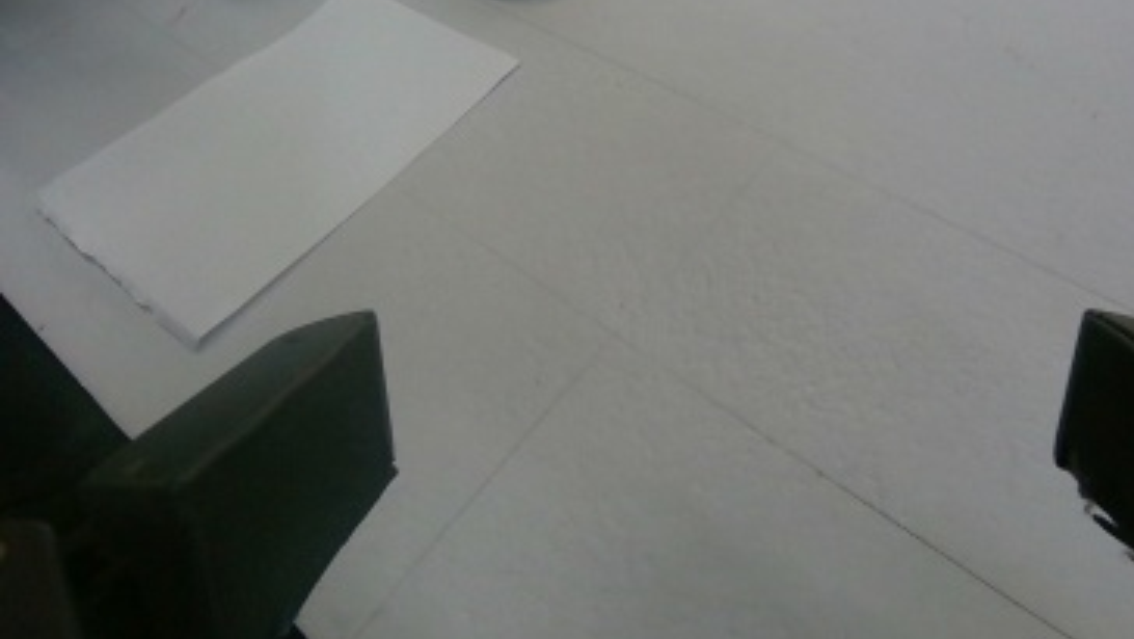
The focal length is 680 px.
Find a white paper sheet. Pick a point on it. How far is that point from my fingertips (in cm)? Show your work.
Where the fingertips would meet: at (712, 331), depth ≈ 11.2 cm
White paper sheet: at (194, 207), depth ≈ 23.8 cm
Forward = object depth - fingertip depth = 23.8 - 11.2 = 12.6 cm
Right of the fingertips ≈ -17.3 cm
Down from the fingertips ≈ -3.6 cm
Total distance = √(forward² + right² + down²) = √(12.6² + (-17.3)² + (-3.6)²) = 21.7 cm
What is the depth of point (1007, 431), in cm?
17.6
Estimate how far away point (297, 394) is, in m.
0.071
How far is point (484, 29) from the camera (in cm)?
27.8
